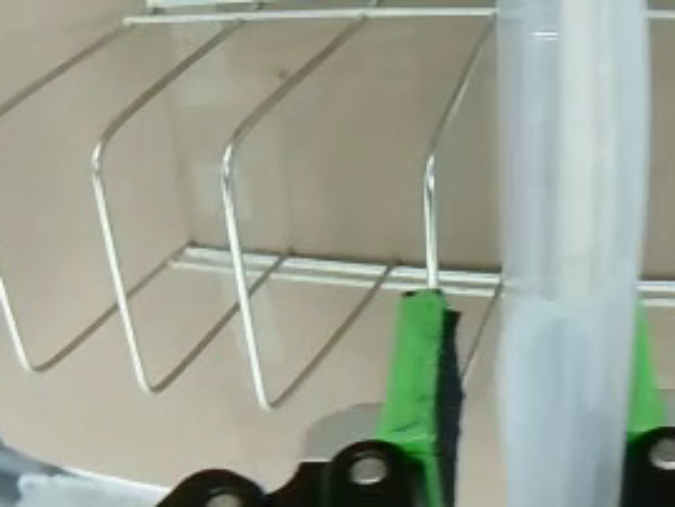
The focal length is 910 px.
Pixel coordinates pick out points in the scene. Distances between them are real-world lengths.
The distance separating pixel <455, 161> and pixel <156, 124> is roughly 10.2 centimeters.
Seen from the camera, pixel <455, 161> lies at a depth of 27.2 centimeters.
Between pixel <106, 204> and pixel <340, 299>, the distance is 9.1 centimeters.
